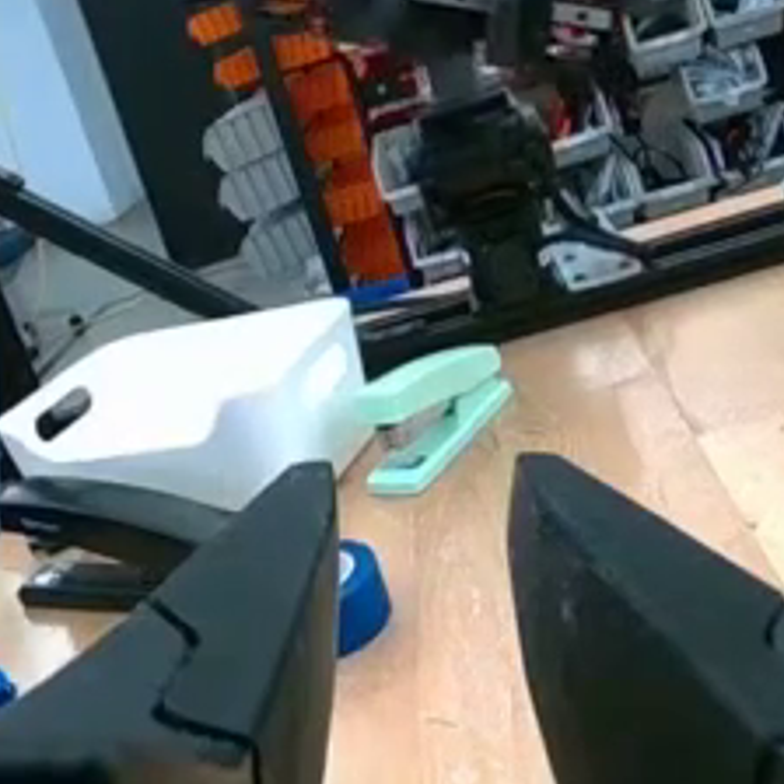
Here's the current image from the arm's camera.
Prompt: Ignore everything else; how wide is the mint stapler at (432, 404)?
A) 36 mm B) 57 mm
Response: B) 57 mm

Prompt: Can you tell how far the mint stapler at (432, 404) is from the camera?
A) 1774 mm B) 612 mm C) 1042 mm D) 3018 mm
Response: B) 612 mm

